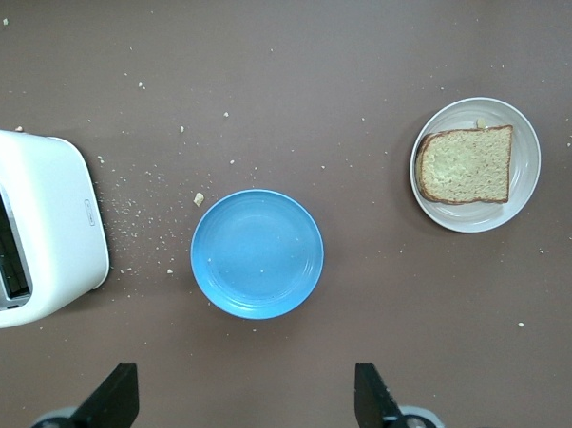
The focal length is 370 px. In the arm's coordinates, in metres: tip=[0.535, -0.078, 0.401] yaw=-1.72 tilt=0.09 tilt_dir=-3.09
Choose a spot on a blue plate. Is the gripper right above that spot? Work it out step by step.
Blue plate: pixel (256, 251)
Spot straight below the gripper: (259, 227)
Gap right in the image ~ -0.007 m
Gap up in the image ~ -0.036 m
Image right, in the arm's axes = (cos(yaw), sin(yaw)) = (cos(-1.72), sin(-1.72)) = (-0.149, -0.989)
Image up, in the arm's axes = (-sin(yaw), cos(yaw)) = (0.989, -0.149)
Move = gap right * image right + gap up * image up = -0.007 * (-0.149, -0.989) + (-0.036) * (0.989, -0.149) = (-0.035, 0.012) m
New position = tip + move = (0.535, -0.078) + (-0.035, 0.012) = (0.500, -0.066) m
Length of the move = sqrt((-0.035)**2 + 0.012**2) = 0.037 m
Lined up (within 0.02 m)? 0.037 >= 0.02, so no
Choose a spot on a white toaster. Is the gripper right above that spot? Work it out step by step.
White toaster: pixel (30, 203)
Spot straight below the gripper: (259, 227)
Gap right in the image ~ -0.246 m
Gap up in the image ~ 0.058 m
Image right, in the arm's axes = (cos(yaw), sin(yaw)) = (cos(-1.72), sin(-1.72)) = (-0.149, -0.989)
Image up, in the arm's axes = (-sin(yaw), cos(yaw)) = (0.989, -0.149)
Move = gap right * image right + gap up * image up = -0.246 * (-0.149, -0.989) + 0.058 * (0.989, -0.149) = (0.094, 0.235) m
New position = tip + move = (0.535, -0.078) + (0.094, 0.235) = (0.629, 0.157) m
Length of the move = sqrt(0.094**2 + 0.235**2) = 0.253 m
Lined up (within 0.02 m)? 0.253 >= 0.02, so no
